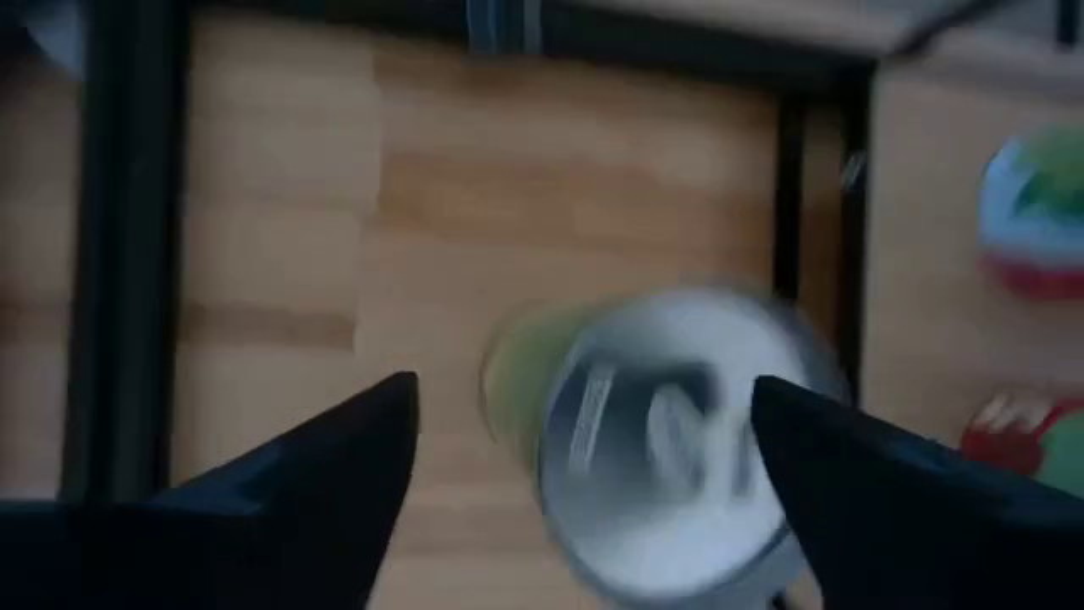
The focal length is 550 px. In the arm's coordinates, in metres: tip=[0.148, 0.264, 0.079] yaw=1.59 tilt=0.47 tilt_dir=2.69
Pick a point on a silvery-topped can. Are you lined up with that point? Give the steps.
Silvery-topped can: at (619, 378)
Going straight down, the gripper lands at: (594, 405)
Gap right in the image ≈ 0.005 m
Gap up in the image ≈ 0.006 m
Image right, in the arm's axes = (cos(yaw), sin(yaw)) = (cos(1.59), sin(1.59)) = (-0.019, 1.000)
Image up, in the arm's axes = (-sin(yaw), cos(yaw)) = (-1.000, -0.019)
Move = gap right · image right + gap up · image up = 0.005 · (-0.019, 1.000) + 0.006 · (-1.000, -0.019) = (-0.006, 0.005) m
Goal = tip + move = (0.148, 0.264) + (-0.006, 0.005) = (0.142, 0.269) m
Distance to move = √((-0.006)² + 0.005²) = 0.008 m
Lined up (within 0.02 m)? 0.008 < 0.02, so yes
